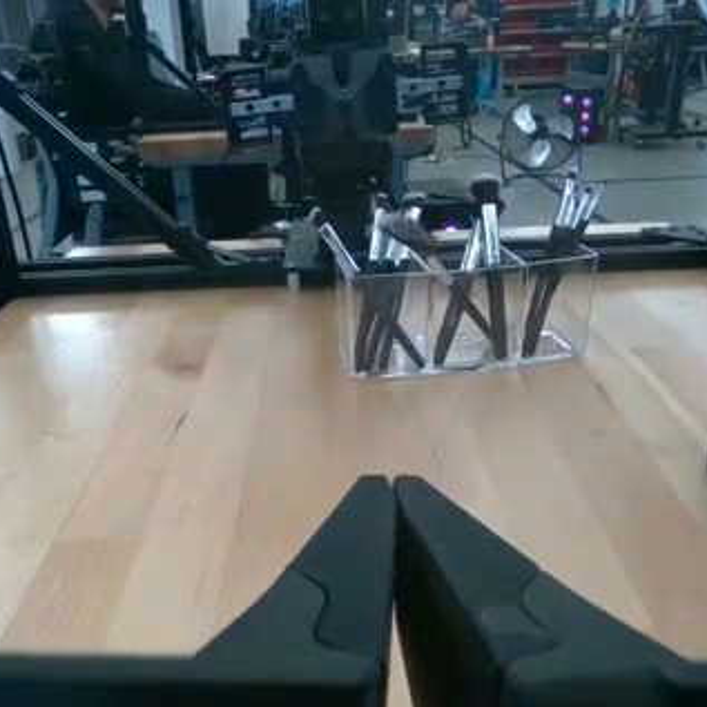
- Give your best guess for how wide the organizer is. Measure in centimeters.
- 7.1 centimetres.
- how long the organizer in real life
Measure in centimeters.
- 20.2 centimetres.
